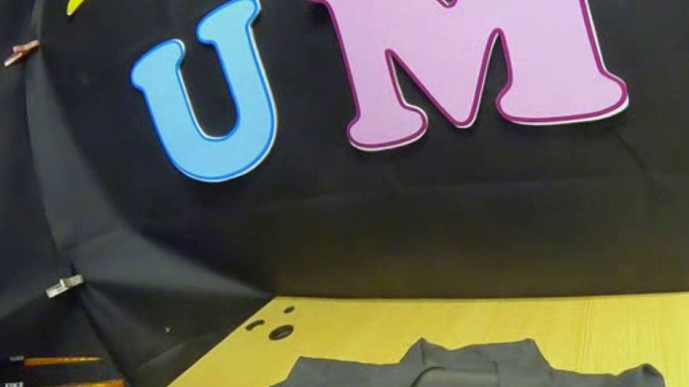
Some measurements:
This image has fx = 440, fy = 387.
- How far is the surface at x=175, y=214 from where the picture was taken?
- The surface at x=175, y=214 sits about 879mm away.
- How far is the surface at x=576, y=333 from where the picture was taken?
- The surface at x=576, y=333 sits about 488mm away.
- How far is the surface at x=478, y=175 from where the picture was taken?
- The surface at x=478, y=175 sits about 539mm away.
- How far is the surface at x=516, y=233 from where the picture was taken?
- The surface at x=516, y=233 sits about 562mm away.
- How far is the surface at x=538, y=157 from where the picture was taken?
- The surface at x=538, y=157 sits about 487mm away.
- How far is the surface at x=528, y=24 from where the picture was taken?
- The surface at x=528, y=24 sits about 414mm away.
